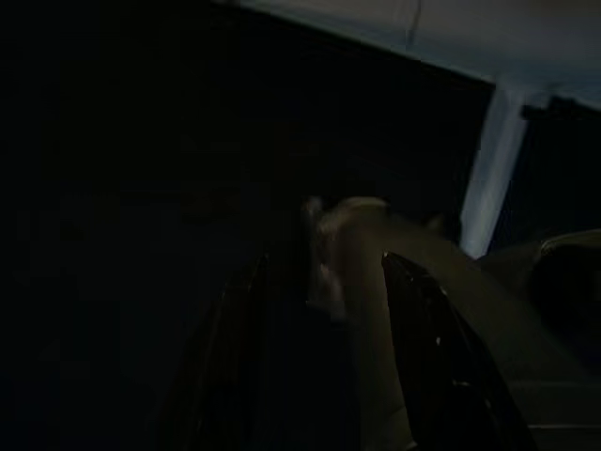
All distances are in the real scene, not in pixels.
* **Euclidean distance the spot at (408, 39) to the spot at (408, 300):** 61.4 cm
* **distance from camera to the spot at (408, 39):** 60.2 cm
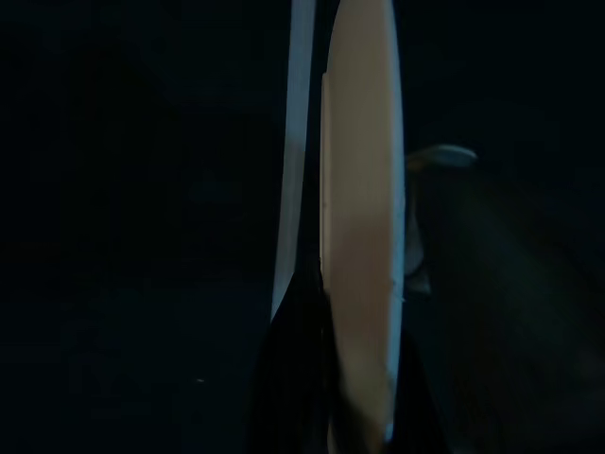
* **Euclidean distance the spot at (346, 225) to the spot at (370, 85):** 2.4 cm
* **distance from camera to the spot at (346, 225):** 6.8 cm
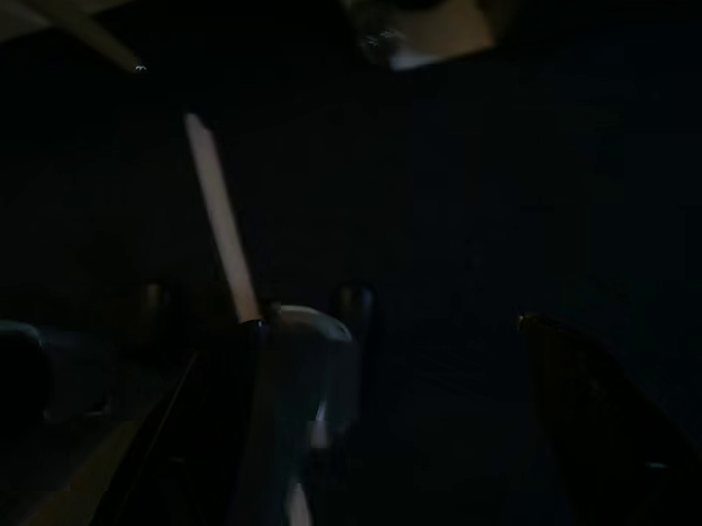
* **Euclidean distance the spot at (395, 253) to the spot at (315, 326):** 29.4 cm
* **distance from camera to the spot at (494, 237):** 56.2 cm
